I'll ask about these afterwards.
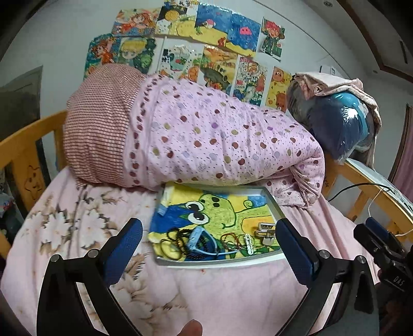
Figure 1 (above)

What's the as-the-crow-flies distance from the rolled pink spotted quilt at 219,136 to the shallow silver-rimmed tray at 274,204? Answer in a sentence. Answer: I get 10.6 inches.
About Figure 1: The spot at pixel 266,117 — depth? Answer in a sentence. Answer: The depth is 20.3 inches.
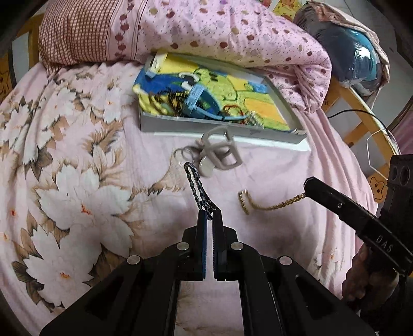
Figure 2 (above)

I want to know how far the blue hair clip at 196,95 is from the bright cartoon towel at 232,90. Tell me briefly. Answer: Approximately 6.5 inches.
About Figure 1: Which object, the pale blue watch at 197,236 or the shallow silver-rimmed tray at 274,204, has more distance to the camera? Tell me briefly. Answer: Looks like the shallow silver-rimmed tray.
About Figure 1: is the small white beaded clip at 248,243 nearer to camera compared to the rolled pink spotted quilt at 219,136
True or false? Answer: True
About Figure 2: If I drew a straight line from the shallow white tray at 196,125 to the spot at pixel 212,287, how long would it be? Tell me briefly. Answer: 7.9 inches or so.
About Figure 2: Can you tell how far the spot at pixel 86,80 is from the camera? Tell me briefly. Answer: Estimated at 8.4 inches.
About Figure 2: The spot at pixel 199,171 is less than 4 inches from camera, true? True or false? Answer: False
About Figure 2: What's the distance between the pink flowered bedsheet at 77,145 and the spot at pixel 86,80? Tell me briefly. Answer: Roughly 7.2 inches.
